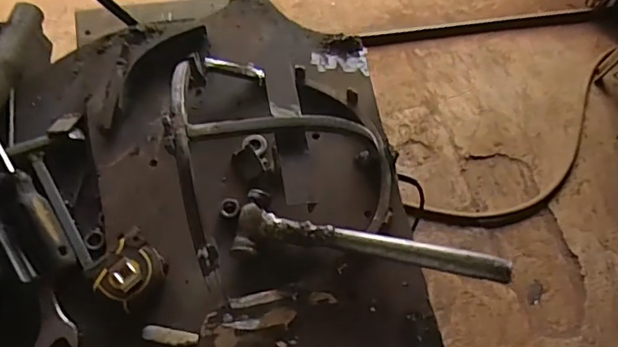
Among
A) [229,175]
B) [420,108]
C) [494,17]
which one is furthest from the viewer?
[494,17]

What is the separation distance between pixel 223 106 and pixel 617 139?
131.5cm

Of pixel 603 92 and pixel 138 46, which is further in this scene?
pixel 603 92

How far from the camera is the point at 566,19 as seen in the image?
167.4cm

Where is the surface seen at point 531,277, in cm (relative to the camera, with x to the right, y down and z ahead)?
(56.4, 26.4, 133.6)

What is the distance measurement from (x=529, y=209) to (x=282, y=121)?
116.3 cm

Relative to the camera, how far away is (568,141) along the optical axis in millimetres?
1476

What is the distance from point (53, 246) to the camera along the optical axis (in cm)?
47.2

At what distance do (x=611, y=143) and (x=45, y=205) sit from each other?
1462 millimetres

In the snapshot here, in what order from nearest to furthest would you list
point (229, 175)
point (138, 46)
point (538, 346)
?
point (229, 175), point (138, 46), point (538, 346)

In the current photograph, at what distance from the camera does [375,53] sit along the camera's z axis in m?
1.552

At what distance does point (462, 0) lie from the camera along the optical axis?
1.657 m

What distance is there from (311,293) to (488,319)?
3.161 ft

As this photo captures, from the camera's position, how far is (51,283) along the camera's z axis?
1.537 ft

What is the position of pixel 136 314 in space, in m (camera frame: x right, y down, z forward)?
(-0.149, 0.121, 0.454)

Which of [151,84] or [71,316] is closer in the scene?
[71,316]

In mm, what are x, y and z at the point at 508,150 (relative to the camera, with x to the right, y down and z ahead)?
(555, -64, 1463)

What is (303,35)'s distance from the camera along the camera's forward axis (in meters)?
0.574

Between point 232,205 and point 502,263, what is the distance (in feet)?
0.799

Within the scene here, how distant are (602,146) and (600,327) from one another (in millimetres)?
499

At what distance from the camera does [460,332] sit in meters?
1.275

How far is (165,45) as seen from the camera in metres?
0.555
